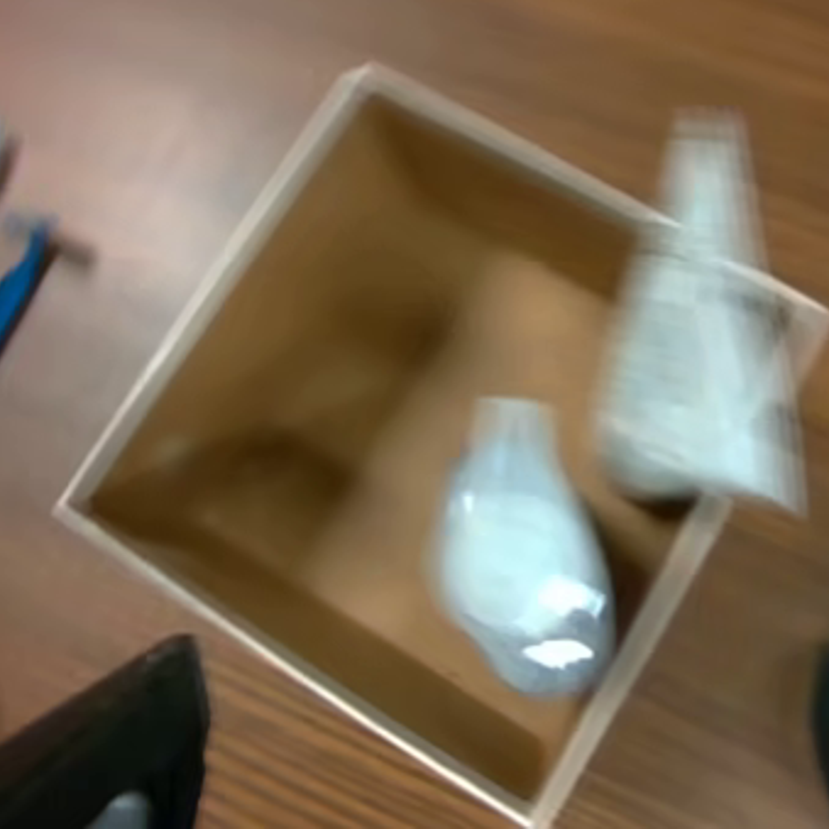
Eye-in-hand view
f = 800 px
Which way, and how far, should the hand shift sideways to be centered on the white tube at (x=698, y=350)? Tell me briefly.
1.5 inches to the right to line up with the white tube at (x=698, y=350).
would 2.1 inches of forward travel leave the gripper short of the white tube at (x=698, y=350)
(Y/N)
Y.
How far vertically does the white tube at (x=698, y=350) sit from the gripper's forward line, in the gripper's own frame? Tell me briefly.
Approximately 0.2 inches up.
